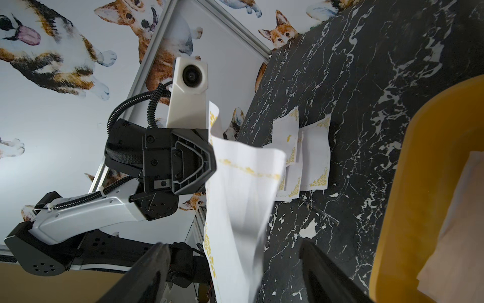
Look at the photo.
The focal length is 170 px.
Operator: Quick one: lateral offset from the jaws to the paper at (316, 152)? Round it.
Robot: right by 16cm
Operator: How far must the end effector move forward until its tips are level with the paper at (316, 152)? Round it.
Robot: 24cm
